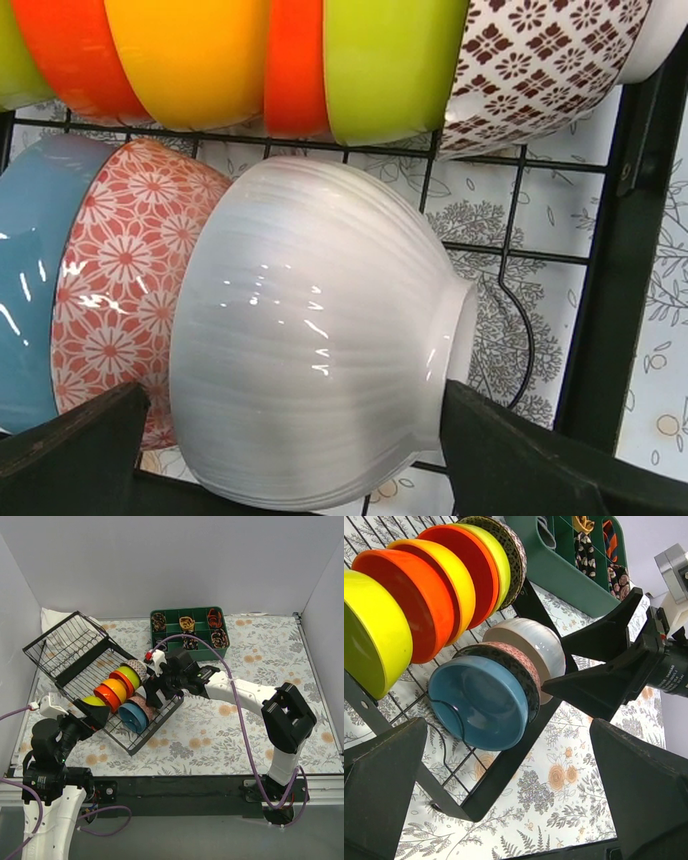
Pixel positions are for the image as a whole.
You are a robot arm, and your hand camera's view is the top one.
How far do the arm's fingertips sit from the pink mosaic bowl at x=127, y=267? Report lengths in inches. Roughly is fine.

Right now, the pink mosaic bowl at x=127, y=267 is 2 in from the gripper tips.

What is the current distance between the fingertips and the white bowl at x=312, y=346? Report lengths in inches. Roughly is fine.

Measured at the fingertips, my distance to the white bowl at x=312, y=346 is 1 in.

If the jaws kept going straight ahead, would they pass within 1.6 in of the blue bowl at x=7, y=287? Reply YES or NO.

NO.

